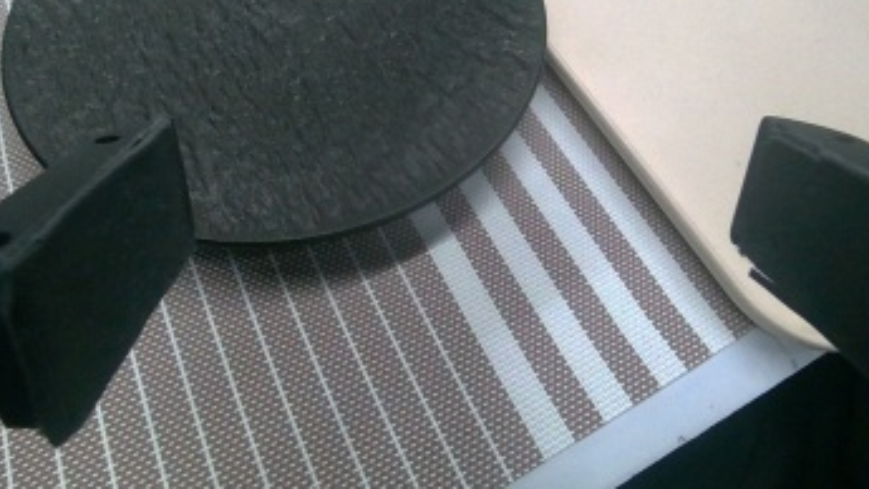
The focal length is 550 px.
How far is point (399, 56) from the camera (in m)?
0.219
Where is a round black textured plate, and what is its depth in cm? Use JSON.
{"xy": [311, 16], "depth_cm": 23.1}
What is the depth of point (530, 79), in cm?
20.5
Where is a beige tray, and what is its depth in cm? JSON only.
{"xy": [764, 3], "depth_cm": 26.0}
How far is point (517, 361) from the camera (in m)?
0.177
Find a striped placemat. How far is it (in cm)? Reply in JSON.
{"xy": [411, 354], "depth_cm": 17.6}
